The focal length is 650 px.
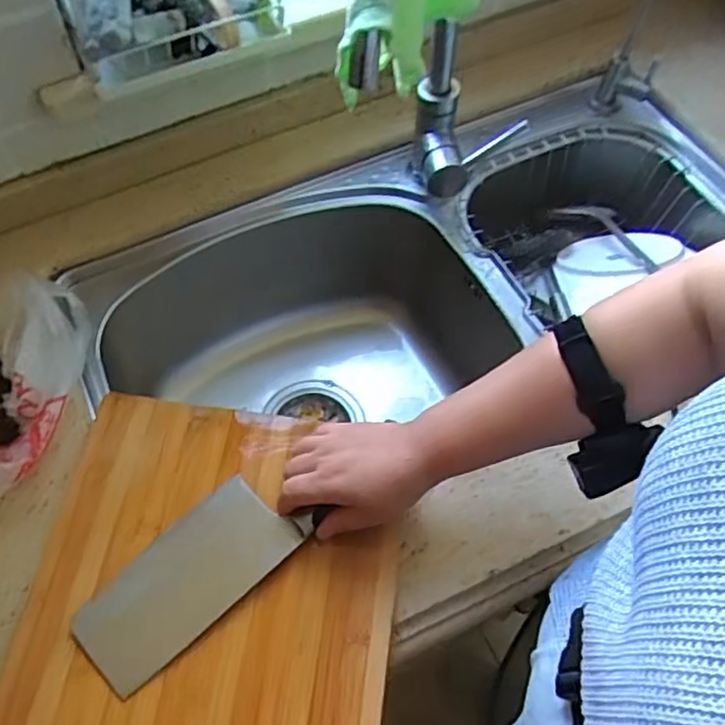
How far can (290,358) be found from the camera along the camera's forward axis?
2.979ft

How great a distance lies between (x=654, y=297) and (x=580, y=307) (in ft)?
0.903

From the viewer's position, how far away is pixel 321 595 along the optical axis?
491 mm

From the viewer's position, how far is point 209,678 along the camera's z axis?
17.89 inches

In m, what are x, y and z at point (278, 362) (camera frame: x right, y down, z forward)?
(-0.121, 0.002, 0.907)

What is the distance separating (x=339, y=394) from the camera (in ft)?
2.909

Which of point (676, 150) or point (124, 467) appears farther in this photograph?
point (676, 150)

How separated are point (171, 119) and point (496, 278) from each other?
1.303 ft

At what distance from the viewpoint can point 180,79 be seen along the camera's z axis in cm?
64.4

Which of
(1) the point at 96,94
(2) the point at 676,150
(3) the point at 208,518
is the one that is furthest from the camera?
(2) the point at 676,150

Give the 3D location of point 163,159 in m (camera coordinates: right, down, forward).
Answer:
(-0.230, -0.230, 0.746)

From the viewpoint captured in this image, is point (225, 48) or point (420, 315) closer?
point (225, 48)

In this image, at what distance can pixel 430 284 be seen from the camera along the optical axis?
0.816 metres

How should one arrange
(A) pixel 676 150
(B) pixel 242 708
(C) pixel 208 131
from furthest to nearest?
1. (A) pixel 676 150
2. (C) pixel 208 131
3. (B) pixel 242 708

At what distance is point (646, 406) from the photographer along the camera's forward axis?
0.449 m

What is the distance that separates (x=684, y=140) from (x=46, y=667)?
2.895 ft

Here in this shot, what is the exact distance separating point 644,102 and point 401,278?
36.2 centimetres

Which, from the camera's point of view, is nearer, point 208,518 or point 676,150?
point 208,518

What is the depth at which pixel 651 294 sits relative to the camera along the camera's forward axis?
436 mm

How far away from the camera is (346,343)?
35.58 inches

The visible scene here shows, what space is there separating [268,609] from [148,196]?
0.506 metres

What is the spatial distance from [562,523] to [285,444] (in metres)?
0.242

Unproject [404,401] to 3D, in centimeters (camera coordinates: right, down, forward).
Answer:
(5.4, 5.4, 88.3)
